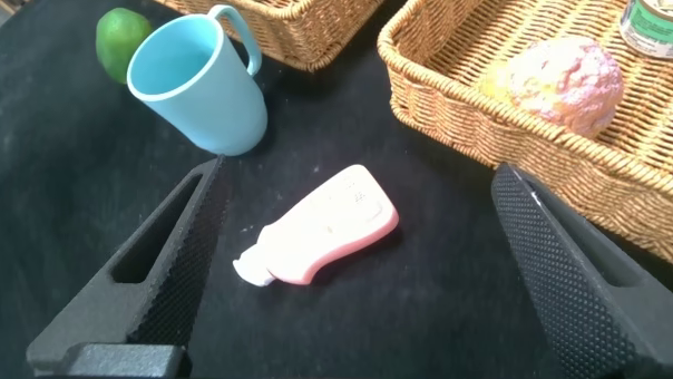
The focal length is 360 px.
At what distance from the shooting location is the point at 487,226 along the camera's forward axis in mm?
238

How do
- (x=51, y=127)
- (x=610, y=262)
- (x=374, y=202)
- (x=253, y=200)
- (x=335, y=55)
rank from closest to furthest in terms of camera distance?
(x=610, y=262), (x=374, y=202), (x=253, y=200), (x=335, y=55), (x=51, y=127)

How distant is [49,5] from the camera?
22.21 inches

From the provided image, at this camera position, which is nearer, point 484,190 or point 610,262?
point 610,262

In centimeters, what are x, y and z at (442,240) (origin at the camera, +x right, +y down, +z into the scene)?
(7.1, 3.4, 24.2)

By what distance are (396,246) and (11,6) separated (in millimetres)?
2919

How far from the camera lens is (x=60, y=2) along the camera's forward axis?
55.9 cm

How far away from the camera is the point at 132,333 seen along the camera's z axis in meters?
0.070

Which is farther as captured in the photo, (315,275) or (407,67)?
(315,275)

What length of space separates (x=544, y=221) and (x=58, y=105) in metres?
0.534

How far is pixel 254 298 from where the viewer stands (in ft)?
0.854

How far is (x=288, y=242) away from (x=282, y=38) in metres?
0.190

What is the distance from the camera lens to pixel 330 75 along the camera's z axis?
1.104ft

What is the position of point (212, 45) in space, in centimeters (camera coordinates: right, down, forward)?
(-10.0, -11.6, 28.8)

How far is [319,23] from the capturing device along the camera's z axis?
31.2cm

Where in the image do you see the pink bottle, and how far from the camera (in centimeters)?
(319, 225), 24.3 centimeters

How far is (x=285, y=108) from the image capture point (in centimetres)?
33.3

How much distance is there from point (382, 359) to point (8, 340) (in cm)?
31.7
